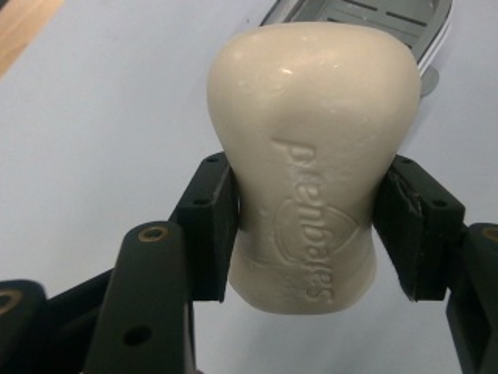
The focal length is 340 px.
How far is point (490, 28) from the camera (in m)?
0.232
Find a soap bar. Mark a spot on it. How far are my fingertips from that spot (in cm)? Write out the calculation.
Where the fingertips would meet: pixel (299, 172), depth ≈ 10.8 cm
Soap bar: pixel (313, 83), depth ≈ 7.9 cm
Ahead = object depth - fingertip depth = 7.9 - 10.8 = -2.9 cm
Right of the fingertips ≈ 0.2 cm
Down from the fingertips ≈ -1.9 cm
Straight-line distance = sqrt(ahead^2 + right^2 + down^2) = sqrt((-2.9)^2 + 0.2^2 + (-1.9)^2) = 3.5 cm
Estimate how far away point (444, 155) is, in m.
0.224
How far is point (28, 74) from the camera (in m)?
0.251
